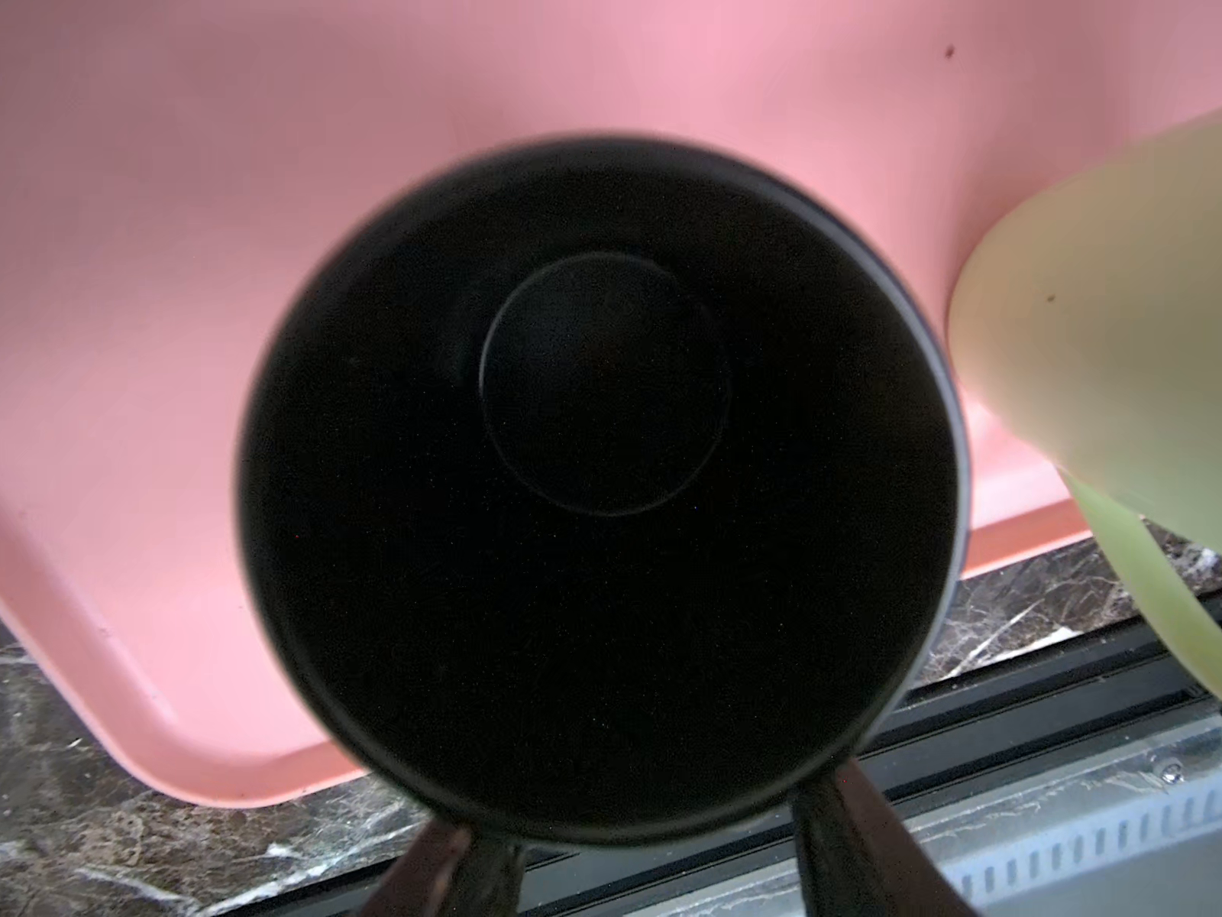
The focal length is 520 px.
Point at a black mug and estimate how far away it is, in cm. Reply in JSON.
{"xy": [647, 431], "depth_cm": 14.6}
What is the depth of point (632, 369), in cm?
14.0
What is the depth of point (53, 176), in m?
0.117
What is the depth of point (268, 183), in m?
0.123
